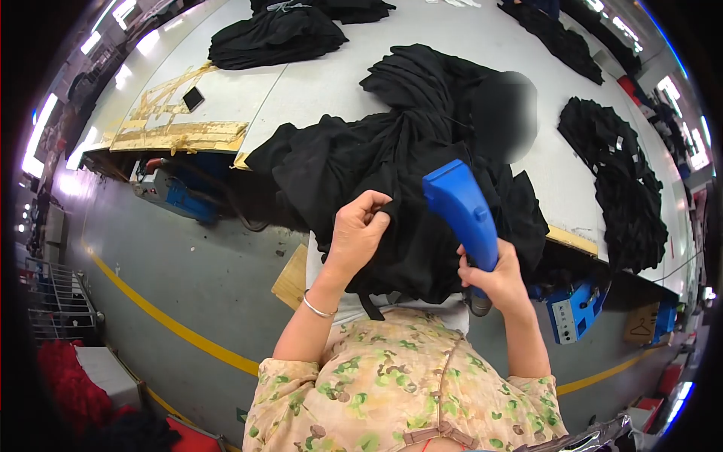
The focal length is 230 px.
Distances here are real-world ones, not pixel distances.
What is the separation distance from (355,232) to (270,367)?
0.25 m

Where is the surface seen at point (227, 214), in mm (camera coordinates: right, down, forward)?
(-912, -132, 1269)

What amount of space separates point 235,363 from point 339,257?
147.9 cm

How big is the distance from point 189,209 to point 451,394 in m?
1.52

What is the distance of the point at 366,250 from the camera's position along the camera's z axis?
295 millimetres

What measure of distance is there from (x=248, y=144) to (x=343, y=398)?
0.64m

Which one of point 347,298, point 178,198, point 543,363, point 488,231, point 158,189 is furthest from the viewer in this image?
point 178,198

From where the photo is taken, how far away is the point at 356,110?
57.2 cm

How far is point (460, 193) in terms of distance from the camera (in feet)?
0.77

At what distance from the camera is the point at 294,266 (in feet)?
2.08

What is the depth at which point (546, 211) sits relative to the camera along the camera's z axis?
52.7 centimetres

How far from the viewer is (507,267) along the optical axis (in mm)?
250

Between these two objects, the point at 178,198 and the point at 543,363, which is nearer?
the point at 543,363

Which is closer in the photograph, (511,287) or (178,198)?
(511,287)

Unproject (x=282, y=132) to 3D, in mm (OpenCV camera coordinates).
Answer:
(-229, -264, 526)

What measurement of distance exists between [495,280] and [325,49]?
0.84 m

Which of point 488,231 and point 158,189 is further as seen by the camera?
point 158,189

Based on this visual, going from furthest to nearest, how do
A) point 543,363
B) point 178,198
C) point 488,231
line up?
point 178,198 → point 543,363 → point 488,231

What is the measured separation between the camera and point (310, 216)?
1.299 ft

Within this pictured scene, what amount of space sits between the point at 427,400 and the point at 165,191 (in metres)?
1.31

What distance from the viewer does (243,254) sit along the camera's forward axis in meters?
1.29

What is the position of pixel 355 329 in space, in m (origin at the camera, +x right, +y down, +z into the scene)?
(-0.028, 0.171, 0.395)

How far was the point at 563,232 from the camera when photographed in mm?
515
